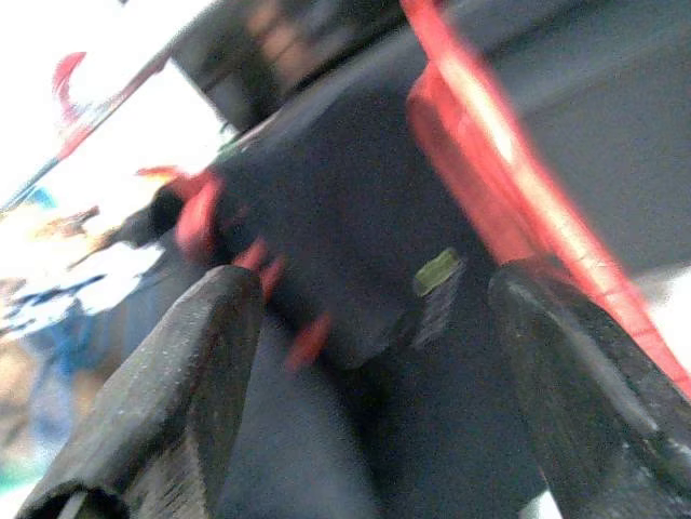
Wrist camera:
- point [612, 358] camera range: 6.3 centimetres
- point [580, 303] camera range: 7.3 centimetres
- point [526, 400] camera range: 8.3 centimetres
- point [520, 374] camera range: 8.6 centimetres
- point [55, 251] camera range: 99.6 centimetres
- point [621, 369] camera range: 6.1 centimetres
